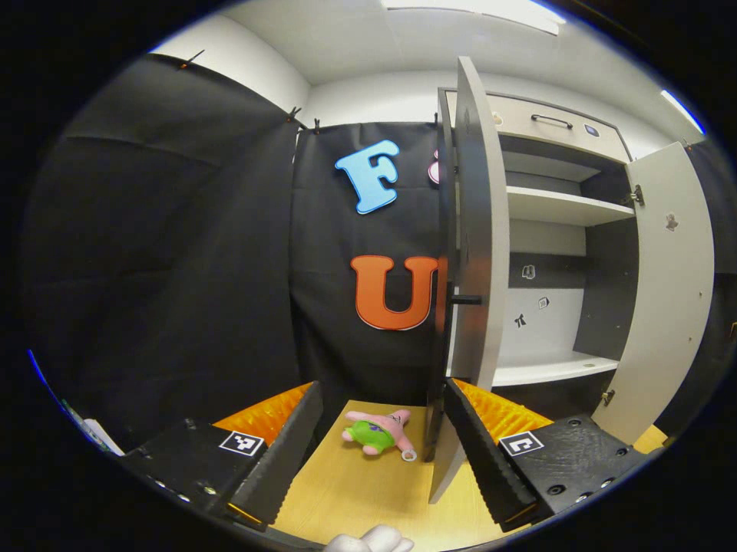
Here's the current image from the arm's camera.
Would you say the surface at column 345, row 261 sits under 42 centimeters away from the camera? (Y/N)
N.

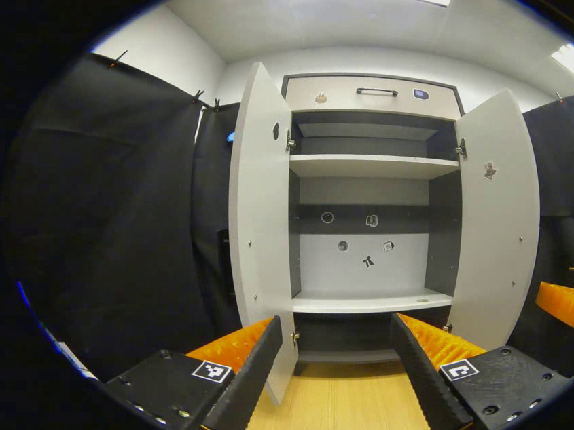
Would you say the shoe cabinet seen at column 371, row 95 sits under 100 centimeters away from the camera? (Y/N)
Y.

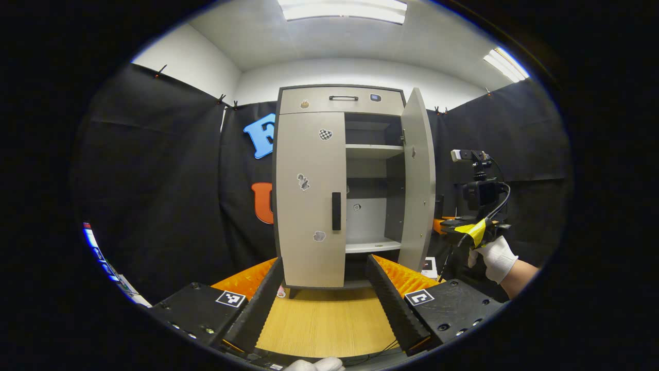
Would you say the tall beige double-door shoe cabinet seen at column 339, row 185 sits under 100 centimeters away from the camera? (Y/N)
Y.

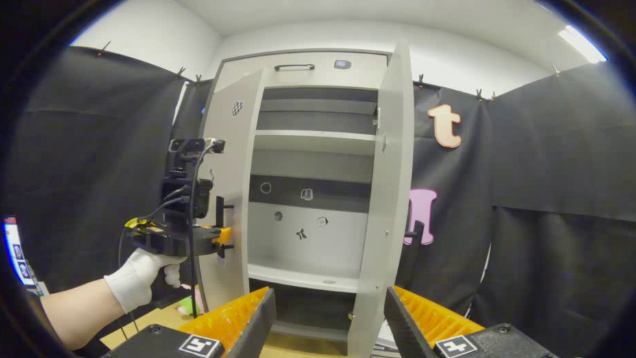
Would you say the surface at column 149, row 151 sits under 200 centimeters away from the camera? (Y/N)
Y.

